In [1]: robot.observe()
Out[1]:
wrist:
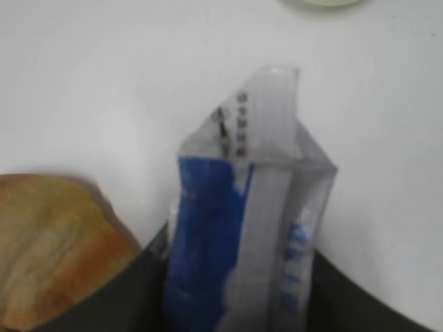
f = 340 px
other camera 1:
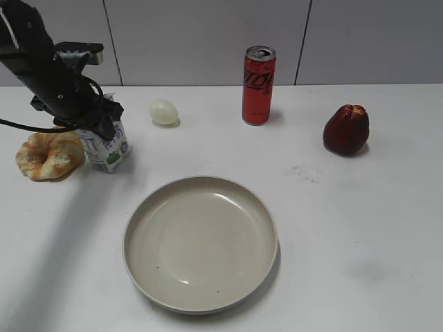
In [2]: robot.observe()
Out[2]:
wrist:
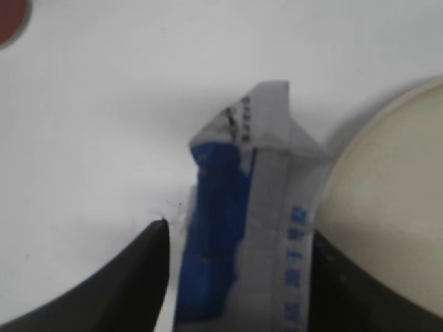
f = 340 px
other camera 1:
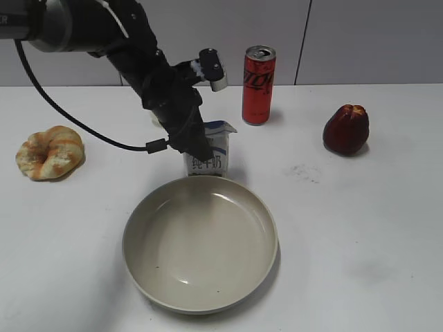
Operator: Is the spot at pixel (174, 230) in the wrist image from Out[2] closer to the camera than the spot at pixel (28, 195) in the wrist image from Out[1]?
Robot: no
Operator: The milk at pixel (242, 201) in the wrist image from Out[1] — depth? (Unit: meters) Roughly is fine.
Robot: 0.07 m
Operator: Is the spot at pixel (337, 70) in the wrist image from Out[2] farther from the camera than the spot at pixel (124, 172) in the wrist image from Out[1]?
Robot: yes
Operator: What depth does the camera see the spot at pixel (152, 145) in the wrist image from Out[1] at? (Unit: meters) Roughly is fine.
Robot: 0.15 m
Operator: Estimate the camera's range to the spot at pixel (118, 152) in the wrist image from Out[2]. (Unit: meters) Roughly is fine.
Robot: 0.16 m
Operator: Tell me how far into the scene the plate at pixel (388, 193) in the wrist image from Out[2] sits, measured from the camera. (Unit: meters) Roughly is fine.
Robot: 0.17 m
